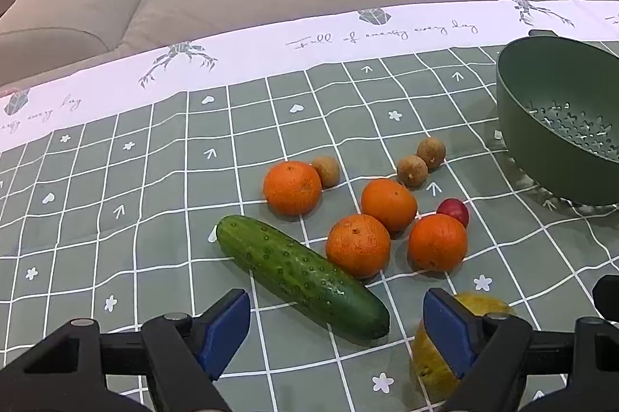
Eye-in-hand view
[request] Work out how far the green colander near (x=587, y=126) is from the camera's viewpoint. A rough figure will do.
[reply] It's about 42 centimeters away.
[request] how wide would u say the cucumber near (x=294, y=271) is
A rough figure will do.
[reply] Maybe 4 centimeters.
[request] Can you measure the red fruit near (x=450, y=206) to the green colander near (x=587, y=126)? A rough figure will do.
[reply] About 23 centimeters.
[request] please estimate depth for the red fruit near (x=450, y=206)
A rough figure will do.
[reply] I'd say 33 centimeters.
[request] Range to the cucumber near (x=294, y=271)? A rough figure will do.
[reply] Depth: 28 centimeters.
